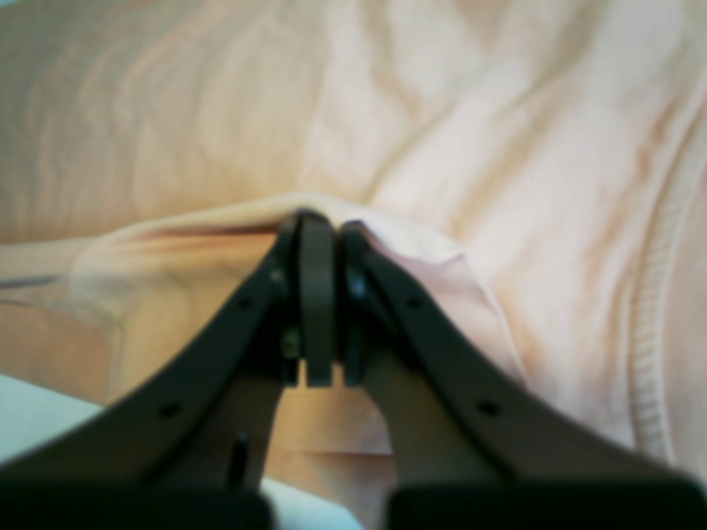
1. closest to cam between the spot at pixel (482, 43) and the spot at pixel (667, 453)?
The spot at pixel (667, 453)
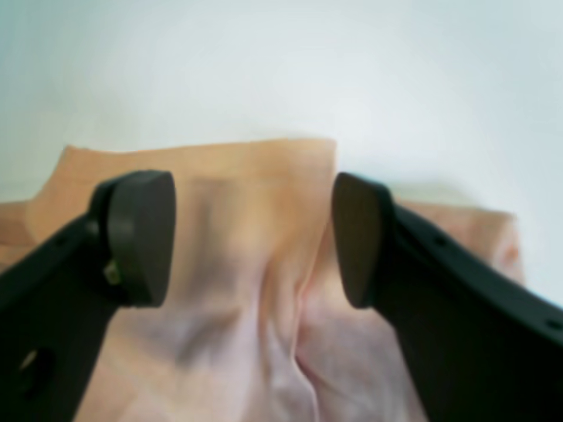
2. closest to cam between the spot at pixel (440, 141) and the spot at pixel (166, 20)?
The spot at pixel (440, 141)
